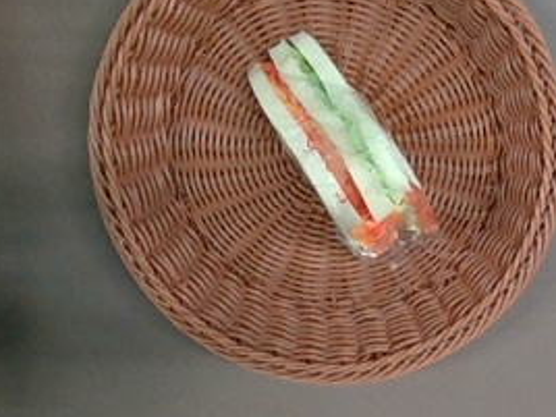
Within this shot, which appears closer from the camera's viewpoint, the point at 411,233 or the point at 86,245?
the point at 411,233

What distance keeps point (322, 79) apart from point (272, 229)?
0.117 m

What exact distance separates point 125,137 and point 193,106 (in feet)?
0.160

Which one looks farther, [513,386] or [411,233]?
[513,386]

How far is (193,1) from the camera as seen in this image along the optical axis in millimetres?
519

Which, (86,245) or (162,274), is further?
(86,245)

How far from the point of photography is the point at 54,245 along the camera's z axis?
597 millimetres

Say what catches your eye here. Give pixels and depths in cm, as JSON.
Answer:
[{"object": "basket", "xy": [189, 268], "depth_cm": 55.6}, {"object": "sandwich", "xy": [341, 148], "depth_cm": 45.5}]

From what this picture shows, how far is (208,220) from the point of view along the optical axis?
56.6cm

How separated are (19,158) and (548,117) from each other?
0.353 metres

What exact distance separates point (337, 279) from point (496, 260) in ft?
0.369

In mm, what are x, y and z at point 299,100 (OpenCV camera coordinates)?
(14, -63, 490)

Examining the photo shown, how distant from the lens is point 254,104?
0.539 meters

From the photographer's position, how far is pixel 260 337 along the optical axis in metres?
0.547

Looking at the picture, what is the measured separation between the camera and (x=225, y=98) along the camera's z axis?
54.7 centimetres

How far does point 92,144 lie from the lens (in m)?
0.533

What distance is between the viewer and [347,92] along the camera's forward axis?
475mm

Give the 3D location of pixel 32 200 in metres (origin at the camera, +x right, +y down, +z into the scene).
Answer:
(-0.165, -0.003, 0.593)
